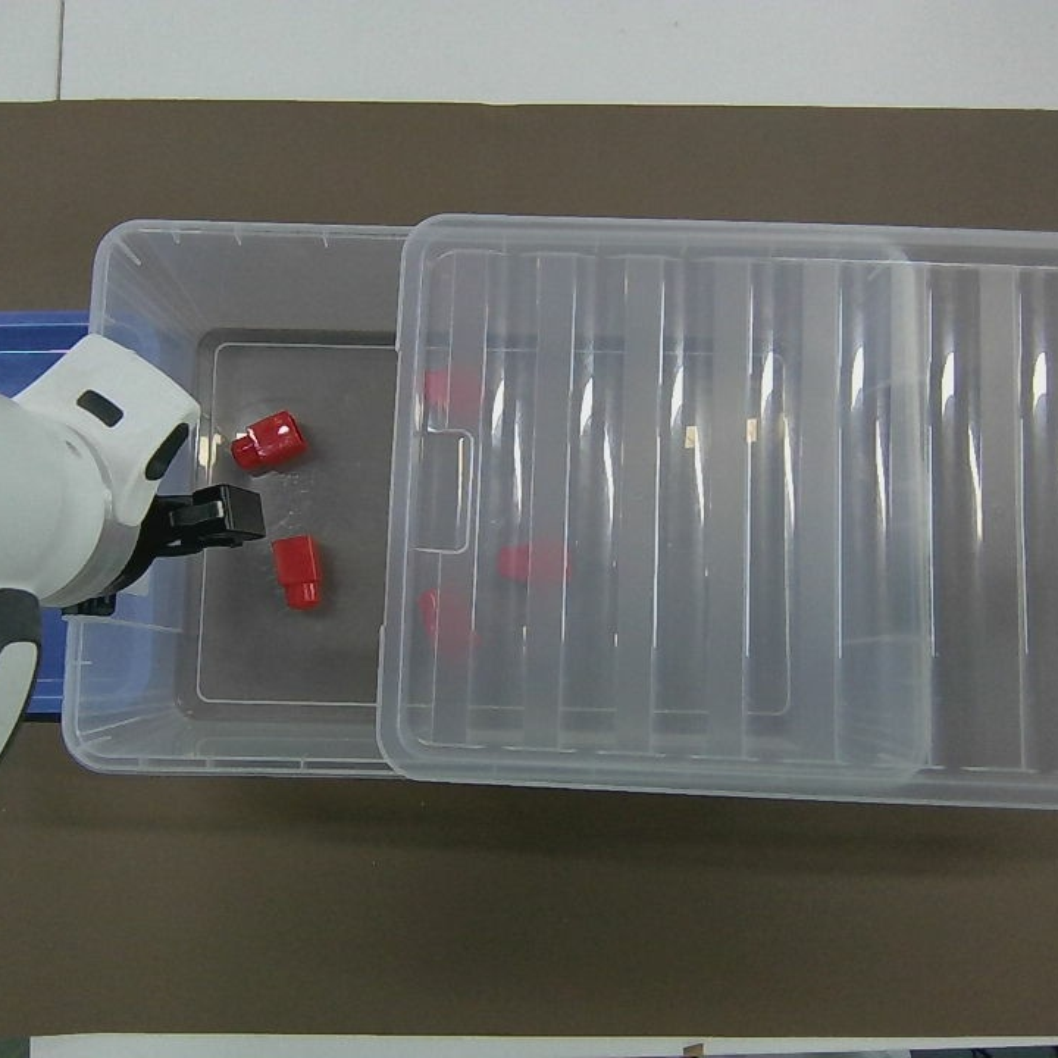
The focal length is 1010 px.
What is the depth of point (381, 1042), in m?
0.812
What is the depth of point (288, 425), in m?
0.834
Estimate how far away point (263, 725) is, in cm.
84.0
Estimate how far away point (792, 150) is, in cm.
89.3
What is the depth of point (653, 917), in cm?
81.8
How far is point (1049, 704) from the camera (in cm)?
66.3
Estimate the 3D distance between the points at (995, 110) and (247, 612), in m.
0.791
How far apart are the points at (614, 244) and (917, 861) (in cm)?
55.2
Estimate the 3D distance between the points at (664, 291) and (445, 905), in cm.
51.0
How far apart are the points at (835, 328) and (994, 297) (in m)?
0.114
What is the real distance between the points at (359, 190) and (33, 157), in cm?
29.0
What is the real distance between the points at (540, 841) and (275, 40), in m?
0.741
